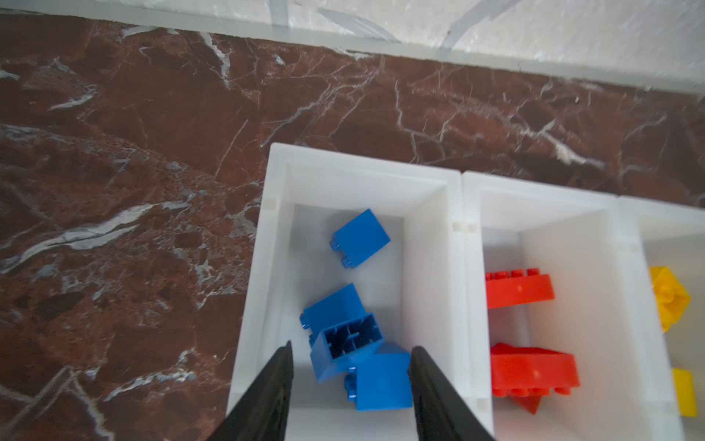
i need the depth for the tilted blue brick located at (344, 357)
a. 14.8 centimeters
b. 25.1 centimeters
a. 14.8 centimeters
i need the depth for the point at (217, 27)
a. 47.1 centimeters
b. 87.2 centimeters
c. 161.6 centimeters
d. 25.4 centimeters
d. 25.4 centimeters
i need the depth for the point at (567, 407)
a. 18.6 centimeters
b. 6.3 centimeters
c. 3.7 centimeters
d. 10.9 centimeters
a. 18.6 centimeters
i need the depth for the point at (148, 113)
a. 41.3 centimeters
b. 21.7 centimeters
b. 21.7 centimeters
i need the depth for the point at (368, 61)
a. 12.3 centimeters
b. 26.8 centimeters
b. 26.8 centimeters
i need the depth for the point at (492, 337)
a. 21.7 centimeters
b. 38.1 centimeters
a. 21.7 centimeters
